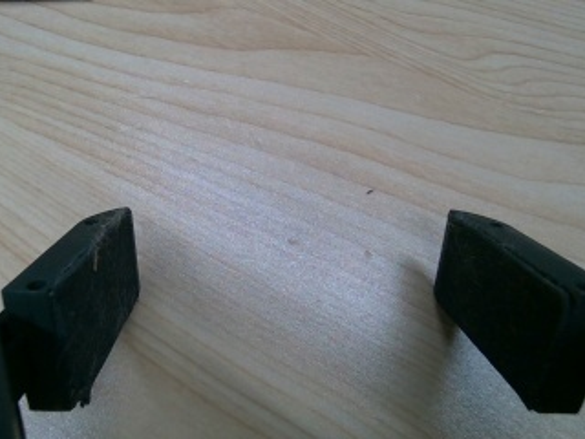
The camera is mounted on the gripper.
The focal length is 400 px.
Find the depth of point (94,211). -> about 4.2in
Is point (200,249) or point (556,116) the nearer one? -> point (200,249)
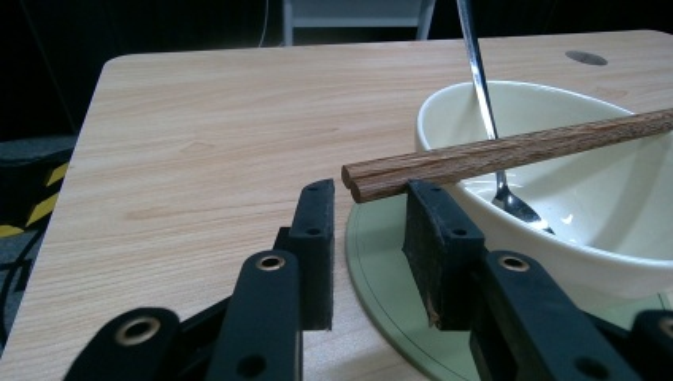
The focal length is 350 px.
Find the depth of point (45,243). -> about 6.6in
Is point (599,202) or point (400,72) the nearer one? -> point (599,202)
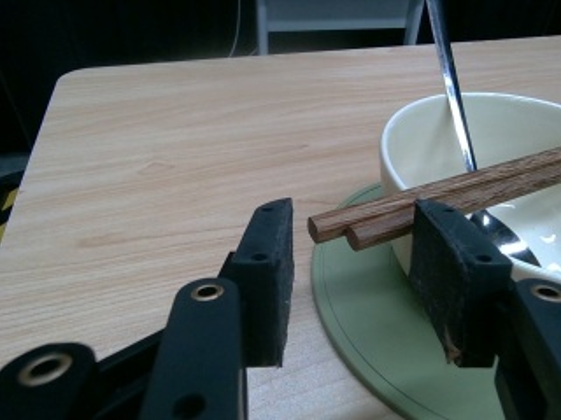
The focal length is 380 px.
Find the depth of point (456,149). -> about 7.4in
